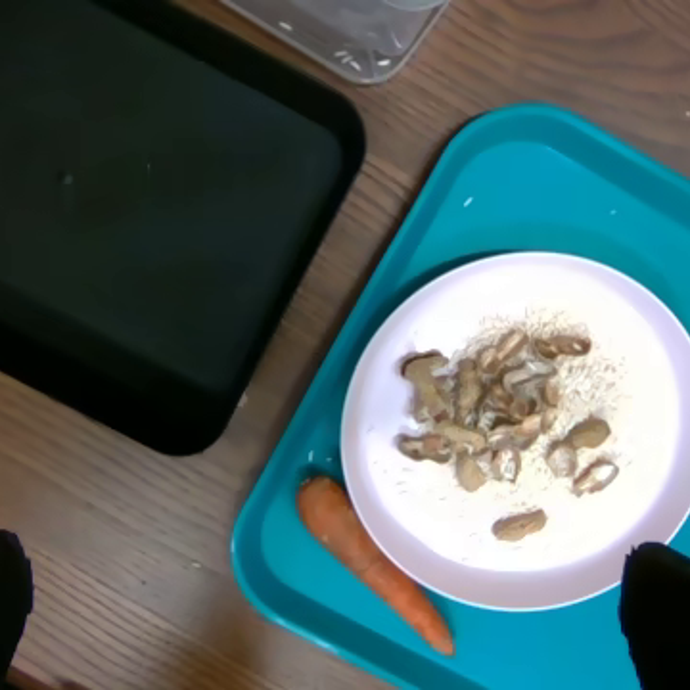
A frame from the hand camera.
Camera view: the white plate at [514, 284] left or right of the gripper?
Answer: right
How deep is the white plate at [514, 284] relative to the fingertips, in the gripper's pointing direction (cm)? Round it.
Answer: ~22cm
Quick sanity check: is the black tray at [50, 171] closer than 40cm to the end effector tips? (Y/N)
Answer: Y
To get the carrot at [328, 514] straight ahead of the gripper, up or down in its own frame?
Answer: down
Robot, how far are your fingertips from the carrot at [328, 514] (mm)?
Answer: ~222mm
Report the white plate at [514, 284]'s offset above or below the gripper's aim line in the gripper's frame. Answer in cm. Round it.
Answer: down 4cm
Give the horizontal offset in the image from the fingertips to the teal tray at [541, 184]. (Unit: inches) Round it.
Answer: right 4in
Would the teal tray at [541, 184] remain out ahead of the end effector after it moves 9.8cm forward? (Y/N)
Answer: Y
